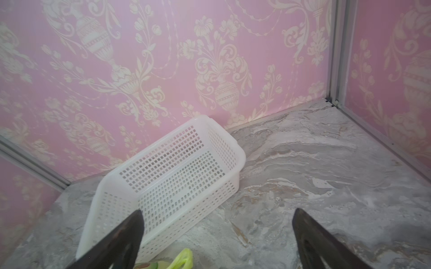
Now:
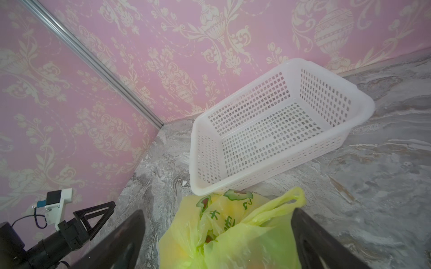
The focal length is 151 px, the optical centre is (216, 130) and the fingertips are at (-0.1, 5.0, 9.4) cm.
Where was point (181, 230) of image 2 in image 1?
out of view
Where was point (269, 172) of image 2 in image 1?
[177, 230]
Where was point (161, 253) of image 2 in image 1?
out of view
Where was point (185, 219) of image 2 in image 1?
out of view
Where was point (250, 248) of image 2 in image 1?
out of view
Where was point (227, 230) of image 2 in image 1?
out of view
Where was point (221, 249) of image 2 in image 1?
out of view
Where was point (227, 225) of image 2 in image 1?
out of view
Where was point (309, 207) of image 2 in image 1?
[215, 260]
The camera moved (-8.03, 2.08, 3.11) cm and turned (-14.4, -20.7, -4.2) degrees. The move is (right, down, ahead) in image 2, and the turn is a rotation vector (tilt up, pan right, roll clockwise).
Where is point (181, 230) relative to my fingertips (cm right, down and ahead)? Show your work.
Match in image 1: out of view, so can't triangulate
Estimated depth ≈ 24.2 cm
Right of the camera ≈ -5.6 cm
Down from the camera ≈ 15.0 cm
Offset = (right, down, depth) − fingertips = (-5.6, 15.0, 24.2) − (-0.1, 5.0, 9.4) = (-5.5, 10.0, 14.8) cm
Between the fingers? no
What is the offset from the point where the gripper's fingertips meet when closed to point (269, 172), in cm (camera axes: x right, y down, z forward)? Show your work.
Match in image 1: (177, 230)
Lens distortion: small
Corrected for the turn = (177, 230) rotated by (14.4, 20.7, 4.2) degrees = (229, 179)
Disparity in x = 229 − 269 = -40 px
Pixels from centre = 229 − 216 = 13 px
Depth = (focal length × move right − pixels from centre × move ahead) / disparity = (151 × (-8.03) − 13 × 3.11) / (-40) = (-1212.53 − 40.43) / (-40) = -1252.96 / (-40) = 31.3 cm
Right of the camera ≈ 10.8 cm
Down from the camera ≈ 7.9 cm
Offset = (right, down, depth) − fingertips = (10.8, 7.9, 31.3) − (-0.1, 5.0, 9.4) = (10.9, 2.9, 21.9) cm
Between the fingers? no
